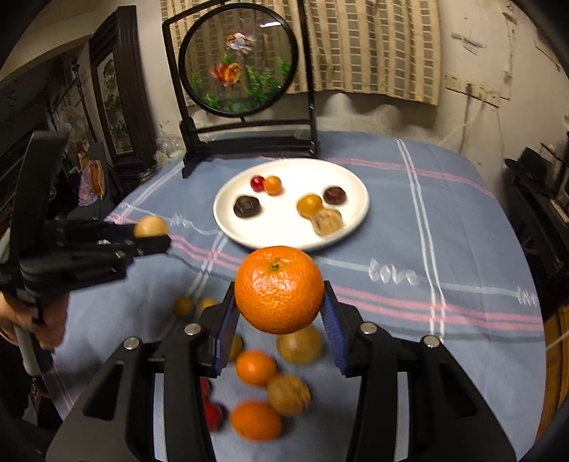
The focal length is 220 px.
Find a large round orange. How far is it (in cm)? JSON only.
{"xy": [279, 284], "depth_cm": 9.4}
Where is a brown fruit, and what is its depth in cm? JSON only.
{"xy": [287, 392], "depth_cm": 14.9}
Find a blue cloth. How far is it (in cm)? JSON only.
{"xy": [435, 260], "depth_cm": 24.5}
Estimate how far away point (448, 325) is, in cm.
17.7
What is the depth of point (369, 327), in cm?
7.5
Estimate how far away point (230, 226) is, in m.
0.34
